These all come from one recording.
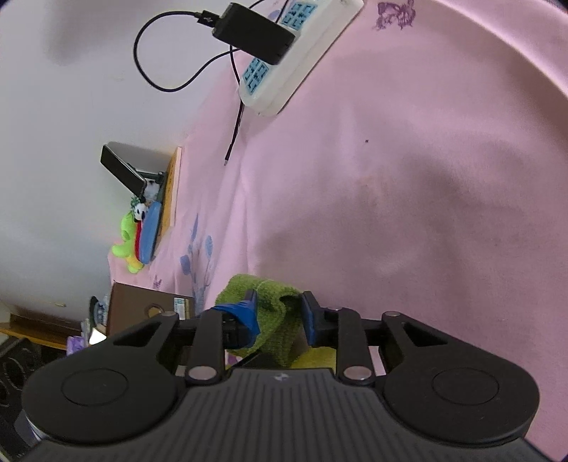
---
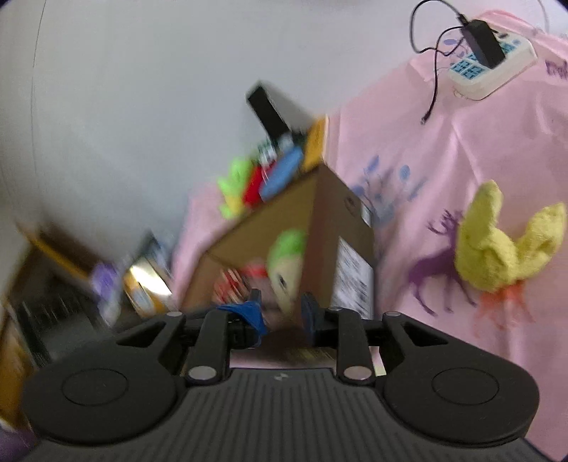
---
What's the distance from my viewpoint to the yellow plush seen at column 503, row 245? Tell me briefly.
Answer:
About 152 millimeters from the camera.
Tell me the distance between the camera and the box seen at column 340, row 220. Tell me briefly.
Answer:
Roughly 279 millimeters from the viewpoint.
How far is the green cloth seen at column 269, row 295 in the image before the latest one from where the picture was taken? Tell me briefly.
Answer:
It's 139 millimeters away.
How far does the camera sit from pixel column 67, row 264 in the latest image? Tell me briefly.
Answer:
Close to 1520 millimeters.
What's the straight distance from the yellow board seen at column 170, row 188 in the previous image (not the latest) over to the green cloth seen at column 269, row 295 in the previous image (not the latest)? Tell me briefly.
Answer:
Close to 521 millimeters.
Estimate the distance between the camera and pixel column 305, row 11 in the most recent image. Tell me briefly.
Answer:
Approximately 465 millimeters.
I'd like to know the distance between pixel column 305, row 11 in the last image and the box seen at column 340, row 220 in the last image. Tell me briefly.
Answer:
Straight line: 543 millimeters.
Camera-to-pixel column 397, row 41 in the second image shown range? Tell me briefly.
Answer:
473 millimeters, roughly.
